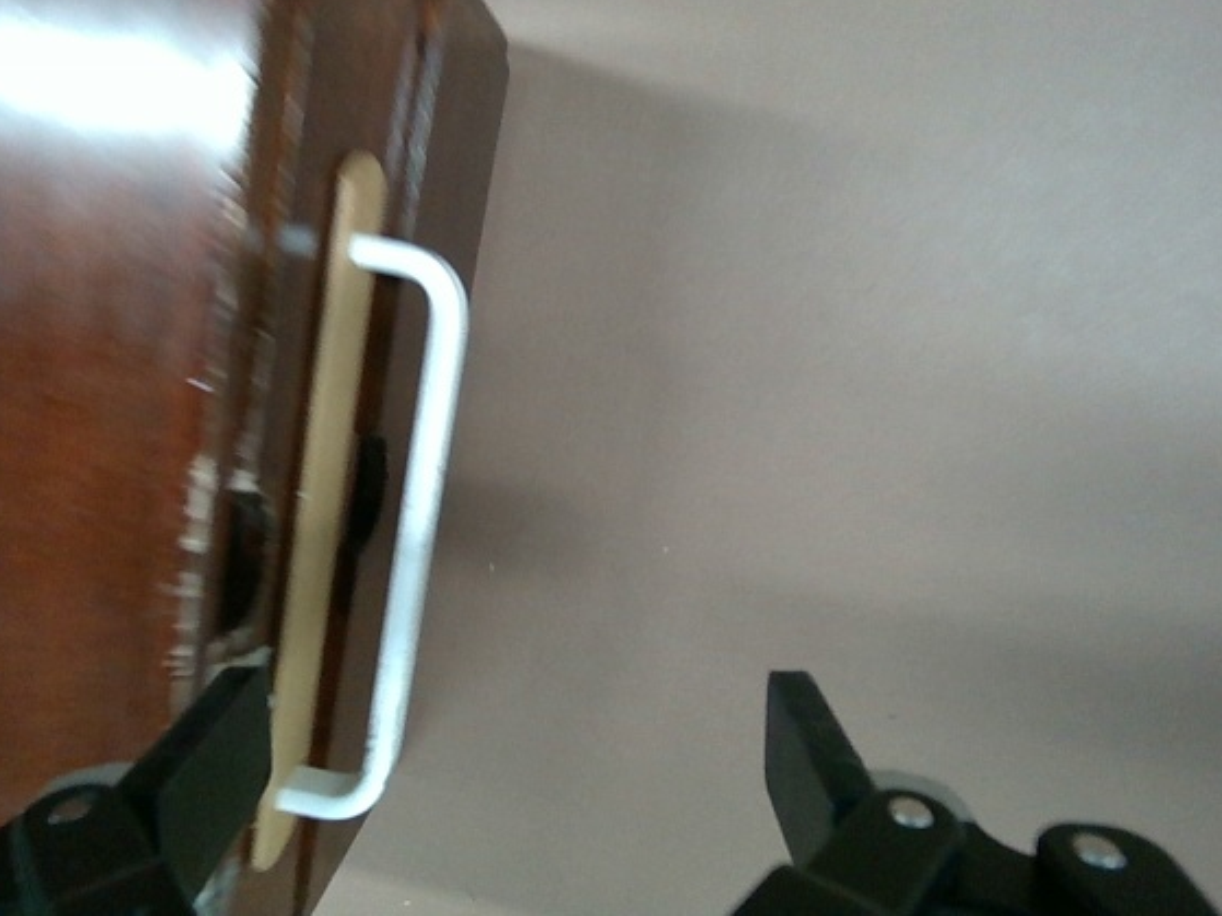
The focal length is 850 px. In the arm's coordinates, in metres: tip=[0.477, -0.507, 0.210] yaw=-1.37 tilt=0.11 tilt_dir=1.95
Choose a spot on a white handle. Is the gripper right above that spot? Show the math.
White handle: at (318, 794)
Where the gripper would land: (602, 485)
Error right in the picture ~ -0.071 m
Error up in the picture ~ -0.057 m
Picture right, in the arm's axes = (cos(yaw), sin(yaw)) = (cos(-1.37), sin(-1.37)) = (0.199, -0.980)
Picture up, in the arm's axes = (-sin(yaw), cos(yaw)) = (0.980, 0.199)
Move = error right * picture right + error up * picture up = -0.071 * (0.199, -0.980) + (-0.057) * (0.980, 0.199) = (-0.070, 0.058) m
Goal = tip + move = (0.477, -0.507) + (-0.070, 0.058) = (0.407, -0.449) m
Distance to move = sqrt((-0.070)**2 + 0.058**2) = 0.091 m
Lined up (within 0.02 m)? 0.091 >= 0.02, so no
